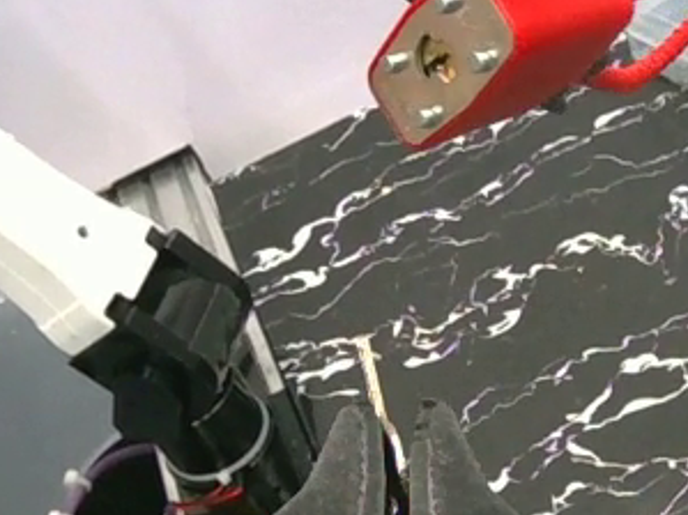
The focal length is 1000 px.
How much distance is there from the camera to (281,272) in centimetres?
70.5

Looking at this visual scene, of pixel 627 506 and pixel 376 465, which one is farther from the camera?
pixel 627 506

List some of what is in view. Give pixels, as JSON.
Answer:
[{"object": "thin key blade", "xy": [371, 394]}]

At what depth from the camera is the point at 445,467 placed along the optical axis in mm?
113

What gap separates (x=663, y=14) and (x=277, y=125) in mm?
323

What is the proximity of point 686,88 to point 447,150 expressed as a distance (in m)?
0.176

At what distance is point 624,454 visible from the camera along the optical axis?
510mm

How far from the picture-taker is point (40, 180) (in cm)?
47.8

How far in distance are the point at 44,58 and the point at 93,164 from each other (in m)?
0.098

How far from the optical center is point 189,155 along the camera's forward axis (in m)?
0.846

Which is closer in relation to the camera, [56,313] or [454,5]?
[454,5]

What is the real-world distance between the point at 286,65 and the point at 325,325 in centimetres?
26.3

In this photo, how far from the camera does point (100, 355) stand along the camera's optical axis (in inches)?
19.42

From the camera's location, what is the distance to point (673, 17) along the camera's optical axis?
2.280 ft

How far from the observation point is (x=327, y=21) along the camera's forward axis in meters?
0.809

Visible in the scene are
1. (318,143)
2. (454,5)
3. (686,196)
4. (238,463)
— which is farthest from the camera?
(318,143)

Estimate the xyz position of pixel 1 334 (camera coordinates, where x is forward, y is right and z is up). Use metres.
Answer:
(0.764, -0.255, -0.058)

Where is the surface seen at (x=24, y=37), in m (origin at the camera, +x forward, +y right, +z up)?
(0.751, -0.231, 0.159)
